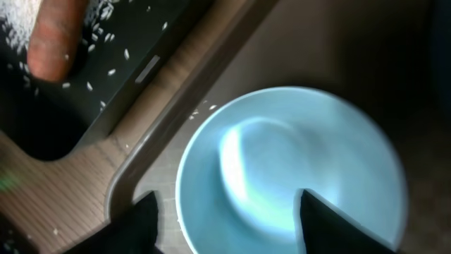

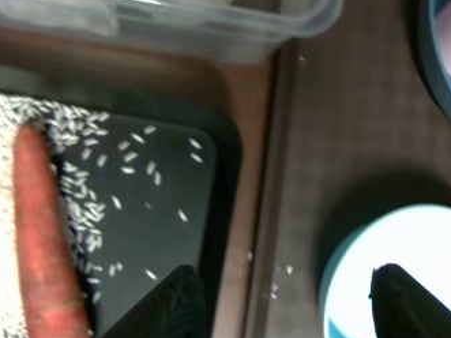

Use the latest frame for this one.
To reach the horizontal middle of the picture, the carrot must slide right.
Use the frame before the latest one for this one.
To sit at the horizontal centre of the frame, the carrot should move right.
